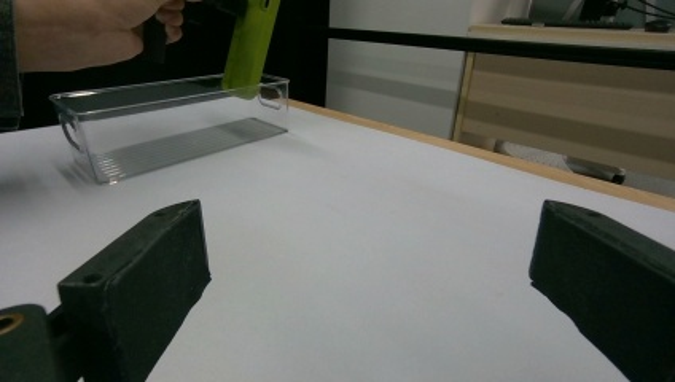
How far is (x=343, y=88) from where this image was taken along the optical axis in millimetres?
1863

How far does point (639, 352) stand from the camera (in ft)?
0.225

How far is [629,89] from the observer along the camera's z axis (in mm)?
1127

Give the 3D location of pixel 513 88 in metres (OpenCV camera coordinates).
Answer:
(0.700, -0.408, 1.355)

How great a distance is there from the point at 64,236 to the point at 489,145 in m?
1.864

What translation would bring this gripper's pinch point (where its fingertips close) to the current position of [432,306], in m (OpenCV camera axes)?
(0.051, 0.063, 0.103)

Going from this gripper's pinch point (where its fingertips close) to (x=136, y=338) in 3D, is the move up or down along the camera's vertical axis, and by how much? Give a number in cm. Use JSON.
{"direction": "down", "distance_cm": 1.9}

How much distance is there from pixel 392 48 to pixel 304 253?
1537mm

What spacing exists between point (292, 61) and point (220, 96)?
1310 millimetres

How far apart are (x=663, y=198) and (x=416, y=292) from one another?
368mm

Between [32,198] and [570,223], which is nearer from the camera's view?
[570,223]

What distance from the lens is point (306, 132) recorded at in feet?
1.669

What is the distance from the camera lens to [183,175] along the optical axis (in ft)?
1.215

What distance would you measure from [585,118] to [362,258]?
135.3cm

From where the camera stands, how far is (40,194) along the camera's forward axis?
1.067ft

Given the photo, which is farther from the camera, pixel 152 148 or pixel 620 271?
pixel 152 148

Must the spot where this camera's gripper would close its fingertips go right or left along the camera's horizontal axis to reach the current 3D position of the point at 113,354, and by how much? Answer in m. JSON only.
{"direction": "left", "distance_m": 0.047}

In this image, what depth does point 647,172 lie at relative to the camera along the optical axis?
46.15 inches

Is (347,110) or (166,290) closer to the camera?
(166,290)

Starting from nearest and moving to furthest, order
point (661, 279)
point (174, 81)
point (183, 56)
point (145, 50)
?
point (661, 279), point (145, 50), point (174, 81), point (183, 56)

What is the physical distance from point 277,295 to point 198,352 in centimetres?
5.6

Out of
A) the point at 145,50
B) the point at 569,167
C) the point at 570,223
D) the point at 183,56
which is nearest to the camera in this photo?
the point at 570,223

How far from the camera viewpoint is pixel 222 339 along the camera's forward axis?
0.620 ft

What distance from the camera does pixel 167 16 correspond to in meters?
0.384

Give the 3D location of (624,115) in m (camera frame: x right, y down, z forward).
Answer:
(0.977, -0.258, 1.158)

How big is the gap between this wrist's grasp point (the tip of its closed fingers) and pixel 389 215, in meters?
0.202

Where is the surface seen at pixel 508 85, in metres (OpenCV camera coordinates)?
(0.684, -0.423, 1.362)
